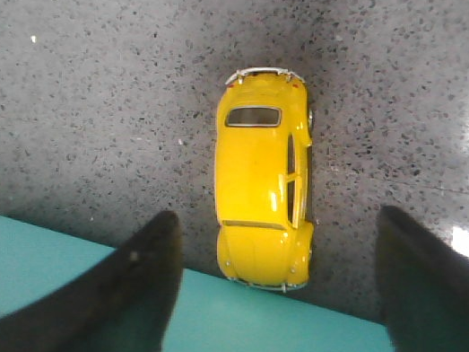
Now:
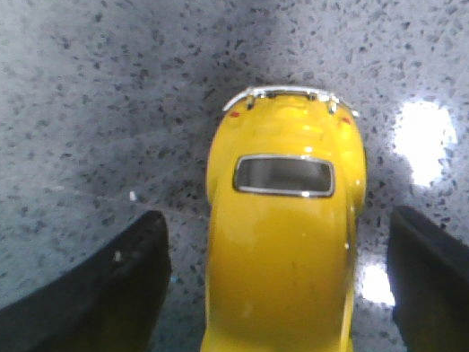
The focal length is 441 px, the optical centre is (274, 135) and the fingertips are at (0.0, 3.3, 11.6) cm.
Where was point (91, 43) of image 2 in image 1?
[152, 50]
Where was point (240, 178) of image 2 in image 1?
[229, 120]
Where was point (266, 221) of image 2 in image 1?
[242, 143]
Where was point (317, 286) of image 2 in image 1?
[268, 181]
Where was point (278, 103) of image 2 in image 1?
[256, 78]
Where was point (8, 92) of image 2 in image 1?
[107, 83]
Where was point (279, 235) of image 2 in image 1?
[248, 149]
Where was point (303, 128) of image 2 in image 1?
[266, 91]
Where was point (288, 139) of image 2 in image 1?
[257, 97]
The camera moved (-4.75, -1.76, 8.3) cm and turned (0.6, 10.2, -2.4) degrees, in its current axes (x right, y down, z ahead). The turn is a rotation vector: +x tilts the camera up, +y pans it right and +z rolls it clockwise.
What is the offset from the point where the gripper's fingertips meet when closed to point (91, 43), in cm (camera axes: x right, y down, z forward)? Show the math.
Match in image 1: (152, 50)
Lens distortion: small
With the camera's turn undone = (152, 50) rotated by (-0.6, -10.2, 2.4) degrees = (66, 42)
Disparity in x = 66 - 91 = -25 px
Pixels from centre = 66 - 274 = -208 px
Depth = (focal length * move right - pixels from centre * move ahead) / disparity = (441 * (-4.75) - (-208) * 8.3) / (-25) = (-2094.75 - (-1726.4)) / (-25) = -368.35 / (-25) = 14.7 cm
Right of the camera = (x - centre x) * depth / focal length = (91 - 274) * 14.7 / 441 = -6.1 cm
Down from the camera = (y - centre y) * depth / focal length = (43 - 135) * 14.7 / 441 = -3.1 cm
From the fingertips = (right, down, depth) - fingertips = (-6.1, -3.1, 14.7) - (0.0, 3.3, 11.6) = (-6.1, -6.4, 3.1) cm
Between the fingers? no
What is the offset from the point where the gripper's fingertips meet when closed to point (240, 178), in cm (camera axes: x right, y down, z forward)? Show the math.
Match in image 1: (229, 120)
Lens distortion: small
With the camera's turn undone = (229, 120) rotated by (-0.6, -10.2, 2.4) degrees = (148, 121)
Disparity in x = 148 - 240 = -92 px
Pixels from centre = 148 - 274 = -126 px
Depth = (focal length * move right - pixels from centre * move ahead) / disparity = (441 * (-4.75) - (-126) * 8.3) / (-92) = (-2094.75 - (-1045.8)) / (-92) = -1048.95 / (-92) = 11.4 cm
Right of the camera = (x - centre x) * depth / focal length = (240 - 274) * 11.4 / 441 = -0.9 cm
Down from the camera = (y - centre y) * depth / focal length = (178 - 135) * 11.4 / 441 = 1.1 cm
From the fingertips = (right, down, depth) - fingertips = (-0.9, 1.1, 11.4) - (0.0, 3.3, 11.6) = (-0.9, -2.2, -0.2) cm
Between the fingers? no
